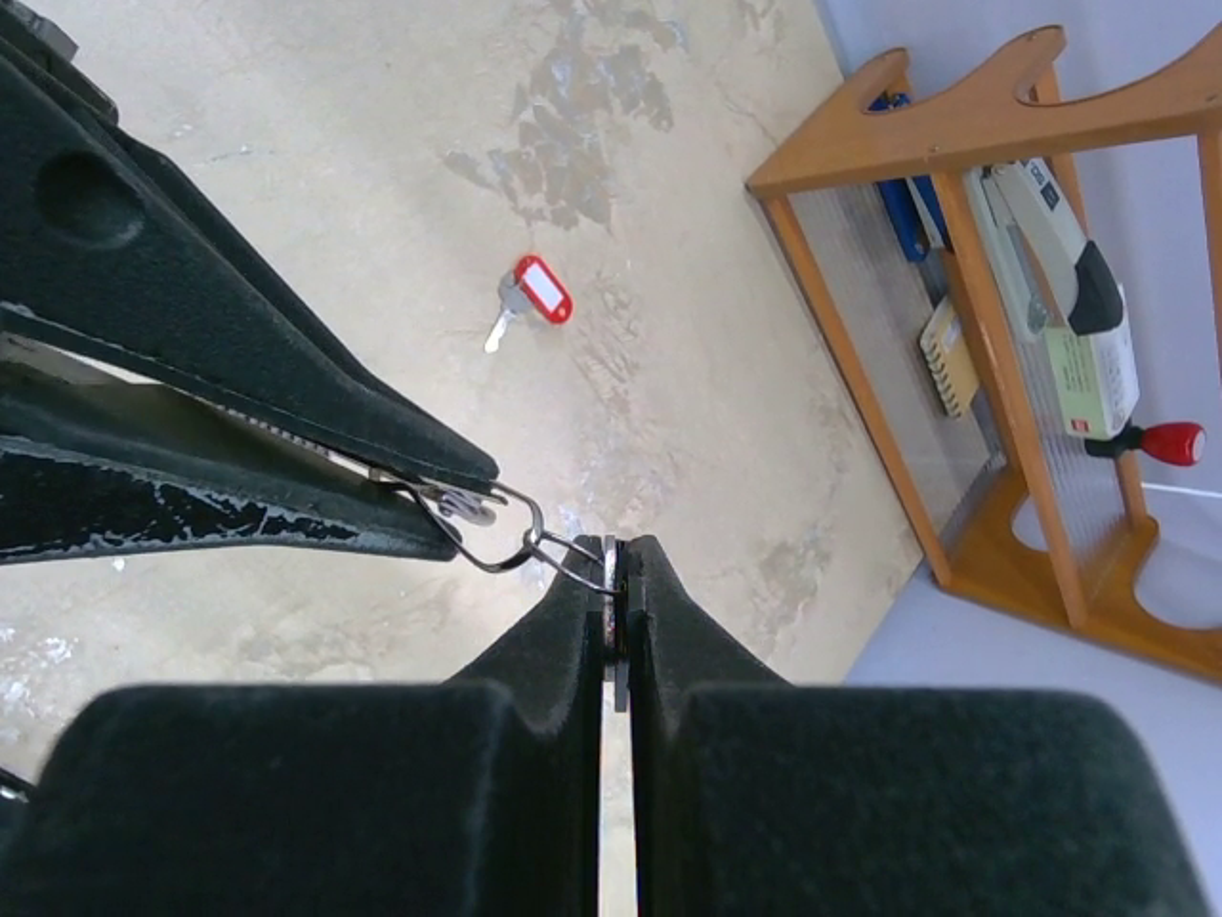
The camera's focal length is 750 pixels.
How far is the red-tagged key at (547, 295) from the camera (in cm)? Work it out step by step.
True size ~ 4.8 cm
Opposite edges: (520, 260), (567, 320)
Apparent size = sqrt((567 - 520)**2 + (320 - 260)**2) = 76 px
Depth = focal length * true size / apparent size = 750 * 4.8 / 76 = 47.4 cm
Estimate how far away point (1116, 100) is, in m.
0.370
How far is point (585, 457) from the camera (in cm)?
50.9
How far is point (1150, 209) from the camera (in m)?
0.566
